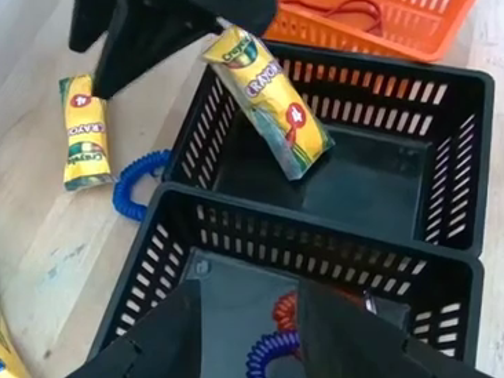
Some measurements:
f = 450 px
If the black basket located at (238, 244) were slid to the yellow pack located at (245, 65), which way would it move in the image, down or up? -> up
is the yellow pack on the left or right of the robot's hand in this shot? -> right
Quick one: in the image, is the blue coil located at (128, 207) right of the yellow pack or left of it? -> left
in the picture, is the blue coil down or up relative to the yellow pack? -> down
